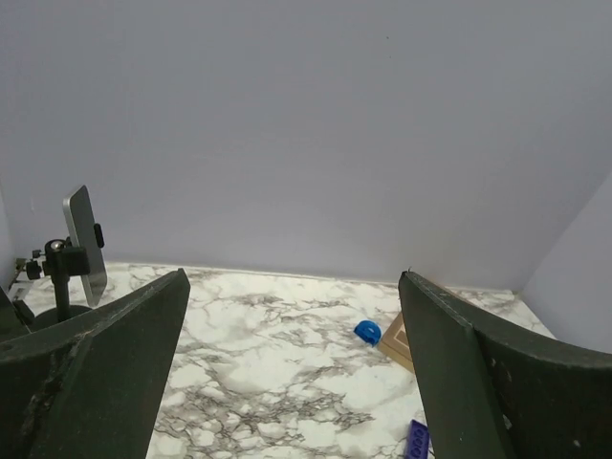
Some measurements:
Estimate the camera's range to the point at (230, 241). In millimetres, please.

Estimated at 757 millimetres.

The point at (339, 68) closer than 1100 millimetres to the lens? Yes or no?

Yes

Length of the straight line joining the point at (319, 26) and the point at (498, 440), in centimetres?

Just about 60.6 centimetres.

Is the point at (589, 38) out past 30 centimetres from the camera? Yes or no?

Yes

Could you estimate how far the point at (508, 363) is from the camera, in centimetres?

The depth is 7.0 centimetres.

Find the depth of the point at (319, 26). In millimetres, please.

It's 564 millimetres away.

